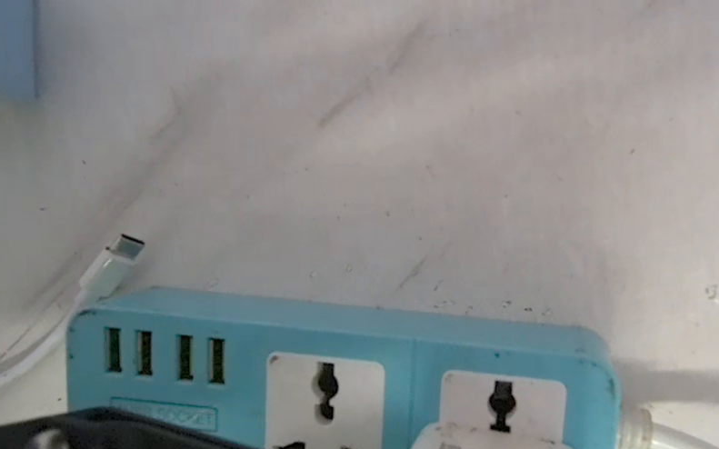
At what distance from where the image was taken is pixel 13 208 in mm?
231

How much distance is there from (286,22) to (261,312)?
8.4 cm

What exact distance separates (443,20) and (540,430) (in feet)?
0.375

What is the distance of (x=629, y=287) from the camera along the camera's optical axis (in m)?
0.174

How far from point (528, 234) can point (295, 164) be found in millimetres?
76

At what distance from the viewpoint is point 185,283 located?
21.4 cm

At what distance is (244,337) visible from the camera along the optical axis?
16.6 centimetres

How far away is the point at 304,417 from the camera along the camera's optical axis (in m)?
0.160

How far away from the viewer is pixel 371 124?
7.67 inches

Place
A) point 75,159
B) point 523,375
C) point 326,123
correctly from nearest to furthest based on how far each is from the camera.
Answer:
1. point 523,375
2. point 326,123
3. point 75,159

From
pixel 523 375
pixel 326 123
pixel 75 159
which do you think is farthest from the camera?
pixel 75 159

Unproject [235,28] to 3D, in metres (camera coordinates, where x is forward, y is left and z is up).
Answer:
(0.206, 0.036, 0.055)

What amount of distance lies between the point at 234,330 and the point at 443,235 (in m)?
0.067

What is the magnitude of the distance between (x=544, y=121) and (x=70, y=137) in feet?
0.505

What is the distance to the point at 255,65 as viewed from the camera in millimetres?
205

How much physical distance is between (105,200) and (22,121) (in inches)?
1.45

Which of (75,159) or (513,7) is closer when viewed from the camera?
(513,7)

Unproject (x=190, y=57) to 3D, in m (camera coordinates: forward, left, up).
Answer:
(0.211, 0.051, 0.047)

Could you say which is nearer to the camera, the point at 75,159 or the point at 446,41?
the point at 446,41

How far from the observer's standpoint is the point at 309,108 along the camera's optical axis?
20.0 cm

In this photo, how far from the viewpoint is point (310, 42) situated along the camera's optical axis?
0.654 ft

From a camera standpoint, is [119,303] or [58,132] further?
[58,132]

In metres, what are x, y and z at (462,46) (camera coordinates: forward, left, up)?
(0.186, -0.032, 0.049)
